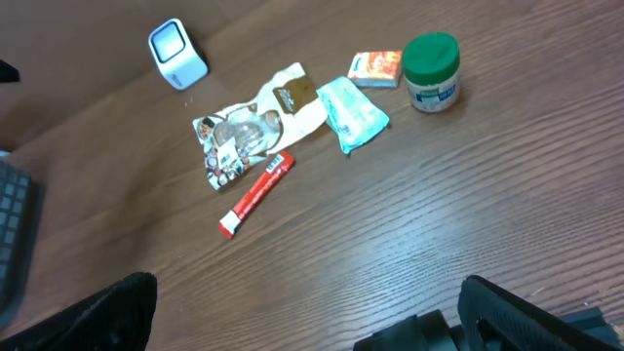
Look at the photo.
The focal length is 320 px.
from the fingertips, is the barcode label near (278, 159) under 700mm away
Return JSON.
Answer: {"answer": true}
